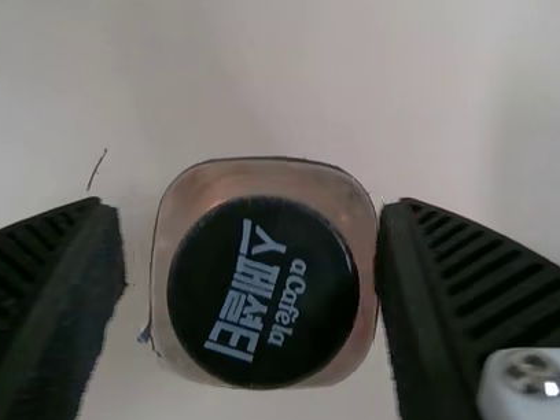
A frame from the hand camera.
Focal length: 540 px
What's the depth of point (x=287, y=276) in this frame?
11.0 cm
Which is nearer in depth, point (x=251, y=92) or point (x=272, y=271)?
point (x=272, y=271)
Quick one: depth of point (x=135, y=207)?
27.0 cm
